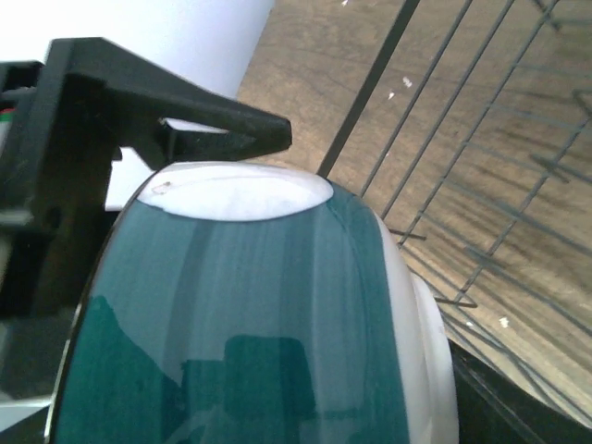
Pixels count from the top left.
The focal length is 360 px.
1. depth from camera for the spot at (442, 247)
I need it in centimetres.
28.5 centimetres
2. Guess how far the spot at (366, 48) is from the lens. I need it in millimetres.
405 millimetres
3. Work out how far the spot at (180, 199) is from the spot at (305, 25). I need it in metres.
0.529 metres
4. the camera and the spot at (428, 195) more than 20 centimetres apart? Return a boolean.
true
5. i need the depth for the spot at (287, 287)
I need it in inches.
2.4 inches
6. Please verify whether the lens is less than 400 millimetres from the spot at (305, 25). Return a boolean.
false
